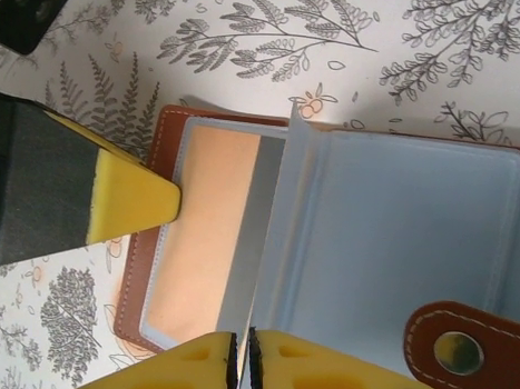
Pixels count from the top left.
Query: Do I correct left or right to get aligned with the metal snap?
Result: Right.
